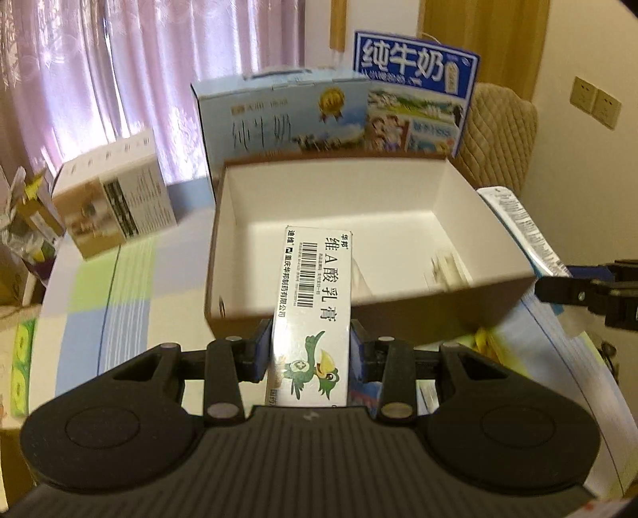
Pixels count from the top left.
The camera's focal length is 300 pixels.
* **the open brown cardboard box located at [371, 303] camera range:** 22 centimetres
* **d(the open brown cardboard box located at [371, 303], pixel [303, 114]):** 32 centimetres
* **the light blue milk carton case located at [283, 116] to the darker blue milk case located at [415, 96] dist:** 25 centimetres
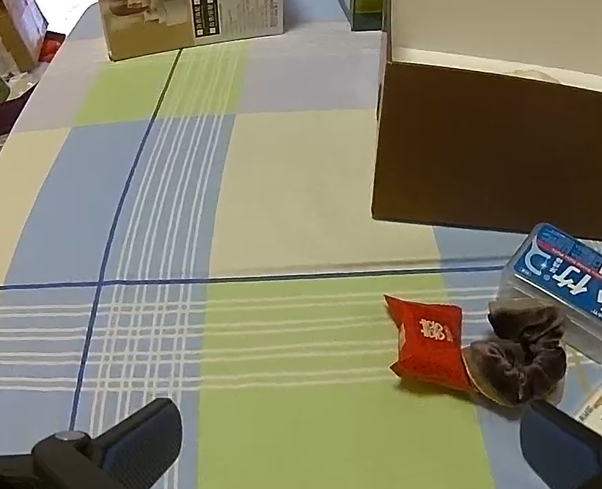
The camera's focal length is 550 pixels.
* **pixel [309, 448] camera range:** 26 centimetres
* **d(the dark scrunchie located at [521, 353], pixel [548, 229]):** 9 centimetres
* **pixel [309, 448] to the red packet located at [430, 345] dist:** 8 centimetres
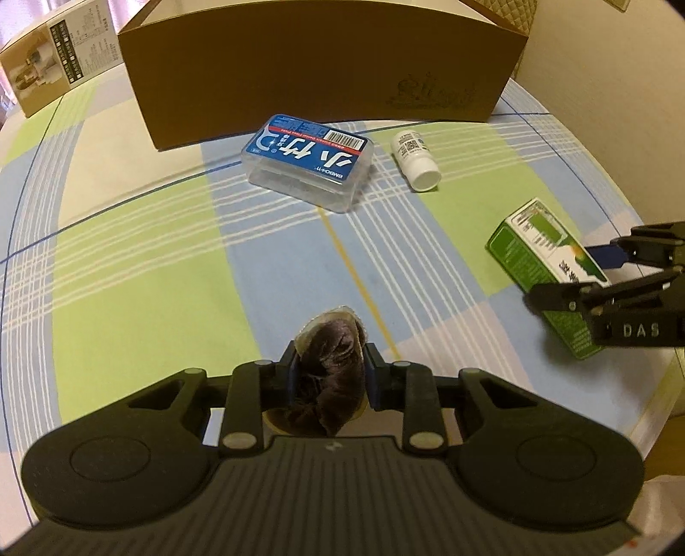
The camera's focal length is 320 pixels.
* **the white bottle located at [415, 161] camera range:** 22 centimetres
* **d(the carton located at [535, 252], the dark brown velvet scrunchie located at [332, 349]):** 15 centimetres
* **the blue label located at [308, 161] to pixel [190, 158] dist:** 11 centimetres
